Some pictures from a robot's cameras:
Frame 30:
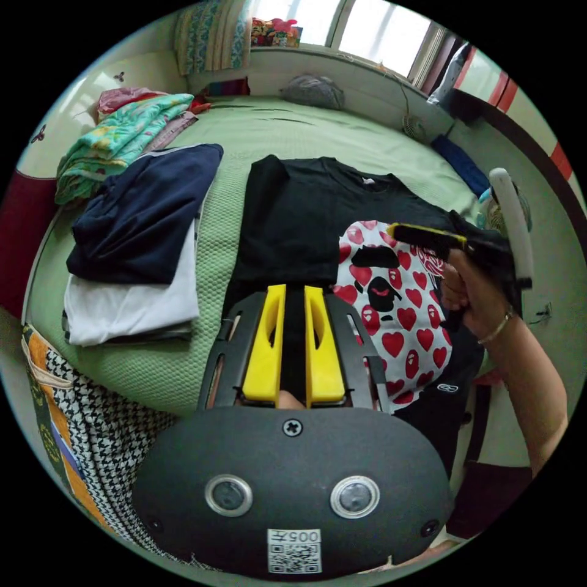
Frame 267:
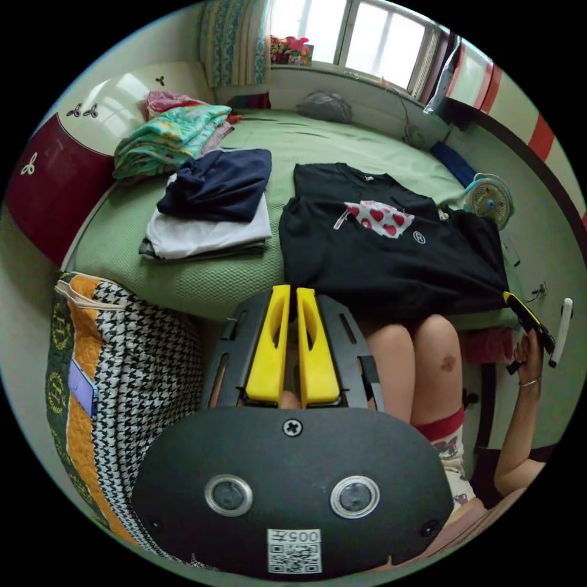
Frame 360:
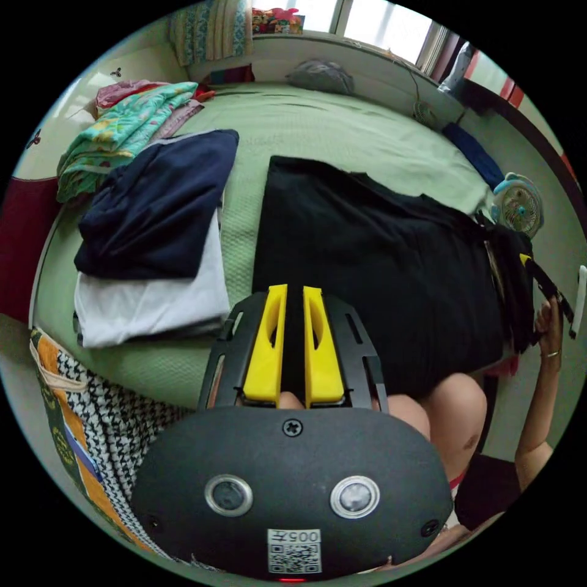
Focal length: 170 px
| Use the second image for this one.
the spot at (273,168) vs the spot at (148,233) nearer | The spot at (148,233) |
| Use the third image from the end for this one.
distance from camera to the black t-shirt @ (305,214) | 29.7 centimeters |
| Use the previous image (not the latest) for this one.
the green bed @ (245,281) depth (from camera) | 36.4 centimeters |
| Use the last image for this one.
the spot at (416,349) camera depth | 23.4 centimeters |
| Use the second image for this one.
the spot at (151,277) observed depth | 32.8 centimeters |
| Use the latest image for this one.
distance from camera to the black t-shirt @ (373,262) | 25.5 centimeters |
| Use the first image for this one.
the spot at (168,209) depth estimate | 21.3 centimeters |
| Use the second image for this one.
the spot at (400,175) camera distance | 60.9 centimeters |
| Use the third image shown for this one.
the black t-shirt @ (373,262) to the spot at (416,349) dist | 15.9 centimeters |
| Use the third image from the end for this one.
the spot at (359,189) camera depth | 35.9 centimeters |
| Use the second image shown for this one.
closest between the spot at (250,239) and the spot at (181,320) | The spot at (250,239) |
